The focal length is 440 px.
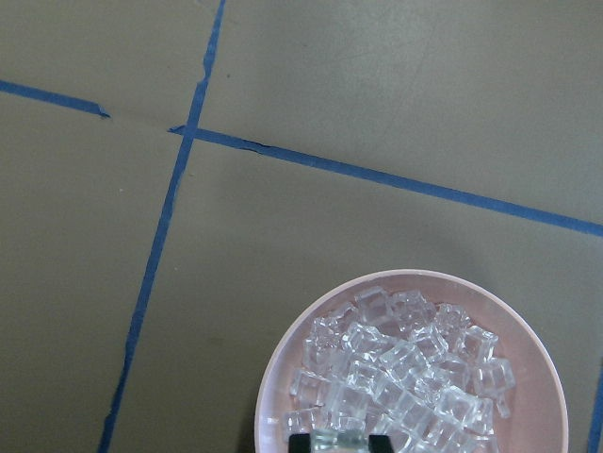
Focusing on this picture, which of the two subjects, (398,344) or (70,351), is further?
(70,351)

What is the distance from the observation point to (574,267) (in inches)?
15.18

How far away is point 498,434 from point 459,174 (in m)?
0.213

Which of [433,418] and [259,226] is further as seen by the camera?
[259,226]

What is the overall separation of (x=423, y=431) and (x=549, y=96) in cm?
31.1

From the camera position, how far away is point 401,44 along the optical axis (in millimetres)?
400

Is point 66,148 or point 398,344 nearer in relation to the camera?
point 398,344

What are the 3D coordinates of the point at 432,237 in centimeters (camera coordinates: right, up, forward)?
(11.6, -1.1, 38.7)

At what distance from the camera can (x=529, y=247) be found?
1.270 feet

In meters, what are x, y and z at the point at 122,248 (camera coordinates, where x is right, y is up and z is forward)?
(-0.160, -0.021, 0.386)

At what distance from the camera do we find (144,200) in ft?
1.275

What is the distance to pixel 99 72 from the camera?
39.7 centimetres

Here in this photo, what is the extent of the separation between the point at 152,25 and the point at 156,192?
0.156 meters

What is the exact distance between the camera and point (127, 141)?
0.393 m

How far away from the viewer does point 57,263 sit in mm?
385

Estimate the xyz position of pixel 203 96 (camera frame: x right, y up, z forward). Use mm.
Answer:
(-90, 116, 396)

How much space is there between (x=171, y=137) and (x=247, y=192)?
85 mm

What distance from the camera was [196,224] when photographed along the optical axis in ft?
1.271

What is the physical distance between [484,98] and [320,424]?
313 millimetres

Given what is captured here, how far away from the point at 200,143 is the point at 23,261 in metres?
0.188

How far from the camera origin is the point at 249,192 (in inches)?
15.34
